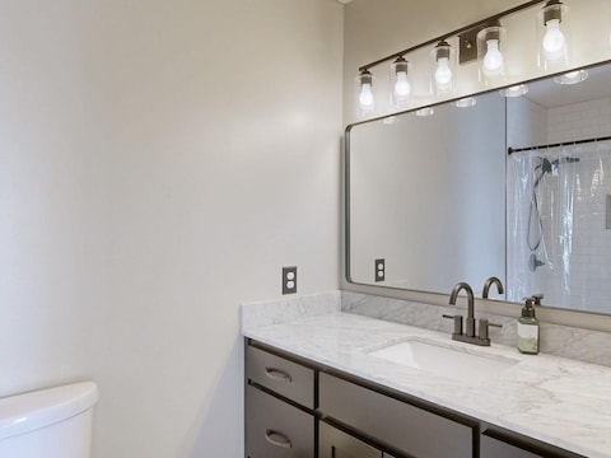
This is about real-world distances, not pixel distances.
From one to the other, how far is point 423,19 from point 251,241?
123 centimetres

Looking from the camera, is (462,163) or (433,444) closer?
(433,444)

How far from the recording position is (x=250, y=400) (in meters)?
1.80

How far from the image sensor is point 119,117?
150cm

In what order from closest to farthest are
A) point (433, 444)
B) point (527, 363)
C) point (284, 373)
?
point (433, 444) < point (527, 363) < point (284, 373)

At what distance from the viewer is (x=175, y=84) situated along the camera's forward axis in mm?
1624

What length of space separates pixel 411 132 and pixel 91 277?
1.46m

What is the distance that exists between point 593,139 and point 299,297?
1332 mm

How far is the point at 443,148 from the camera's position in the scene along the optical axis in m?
1.84

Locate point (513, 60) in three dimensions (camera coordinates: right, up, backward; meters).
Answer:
(0.77, 0.63, -1.53)

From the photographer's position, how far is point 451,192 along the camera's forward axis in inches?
71.2

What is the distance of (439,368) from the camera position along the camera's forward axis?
1.57m

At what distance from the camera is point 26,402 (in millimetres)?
1230

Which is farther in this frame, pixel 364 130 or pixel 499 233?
pixel 364 130

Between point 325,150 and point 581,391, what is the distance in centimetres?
146

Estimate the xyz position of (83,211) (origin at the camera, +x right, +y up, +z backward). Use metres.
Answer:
(-0.75, 0.06, -1.42)

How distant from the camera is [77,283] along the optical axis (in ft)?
4.63

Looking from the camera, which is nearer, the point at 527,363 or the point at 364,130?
the point at 527,363

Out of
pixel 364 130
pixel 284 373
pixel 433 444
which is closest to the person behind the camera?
pixel 433 444

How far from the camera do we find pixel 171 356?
162 centimetres

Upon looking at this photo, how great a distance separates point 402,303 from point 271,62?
125 cm

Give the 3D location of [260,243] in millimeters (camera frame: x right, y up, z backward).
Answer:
(-199, -65, -1862)

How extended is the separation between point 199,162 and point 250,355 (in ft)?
2.74
